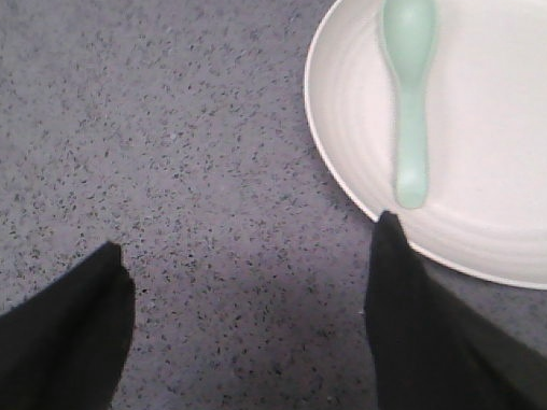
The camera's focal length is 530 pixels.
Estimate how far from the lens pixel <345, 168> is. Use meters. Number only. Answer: 0.297
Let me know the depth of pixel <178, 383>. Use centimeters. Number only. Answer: 27.6
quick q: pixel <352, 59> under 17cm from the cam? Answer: no
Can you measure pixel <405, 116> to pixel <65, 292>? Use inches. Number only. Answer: 10.4
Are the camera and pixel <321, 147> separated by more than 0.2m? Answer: yes
